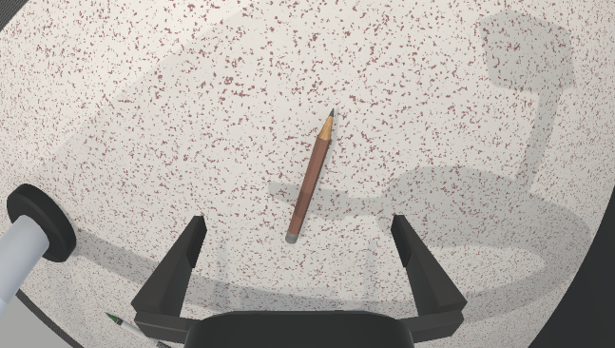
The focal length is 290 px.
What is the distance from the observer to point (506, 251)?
232 millimetres

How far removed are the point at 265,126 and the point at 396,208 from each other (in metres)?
0.11

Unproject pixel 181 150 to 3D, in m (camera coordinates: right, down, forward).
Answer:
(-0.080, -0.014, 0.173)

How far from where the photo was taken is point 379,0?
12.8 cm

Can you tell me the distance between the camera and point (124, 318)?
11.85 inches

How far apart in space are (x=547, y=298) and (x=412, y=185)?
35.0cm

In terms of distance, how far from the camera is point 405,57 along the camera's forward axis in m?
0.14

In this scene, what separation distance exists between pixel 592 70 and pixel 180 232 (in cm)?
34.9

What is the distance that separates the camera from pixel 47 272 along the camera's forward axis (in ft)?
0.87

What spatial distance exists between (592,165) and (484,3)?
201 millimetres

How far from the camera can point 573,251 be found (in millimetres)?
249

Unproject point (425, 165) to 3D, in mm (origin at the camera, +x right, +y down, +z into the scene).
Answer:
(77, -4, 180)

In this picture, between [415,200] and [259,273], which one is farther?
[259,273]

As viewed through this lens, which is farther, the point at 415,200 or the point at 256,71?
the point at 415,200

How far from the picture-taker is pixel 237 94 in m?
0.15

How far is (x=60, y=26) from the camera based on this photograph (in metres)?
0.12

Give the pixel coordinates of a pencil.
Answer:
(310, 180)

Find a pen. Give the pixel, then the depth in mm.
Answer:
[141, 335], 310 mm
